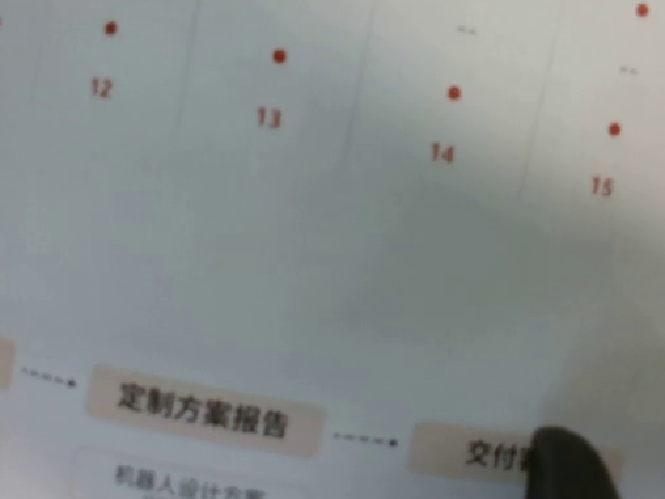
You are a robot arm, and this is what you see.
1. Estimate the real-world distance between the spot at (517, 480) and the spot at (322, 387).
~1.3in
2. The spot at (664, 303) is how far from the spot at (422, 283)?
~1.5in
3. Tell me if the spot at (580, 445) is beyond 2.8in from the camera.
yes
4. How far from the spot at (470, 283) is the spot at (580, 445)?
~1.1in
5. Say the depth of the spot at (322, 387).
~4.5in
6. Tell me the distance from the viewpoint to the spot at (373, 301).
~4.5in
7. Distance of the spot at (664, 303) from the lens?
~4.8in
8. Distance of the spot at (470, 283) from camera < 3in?
no
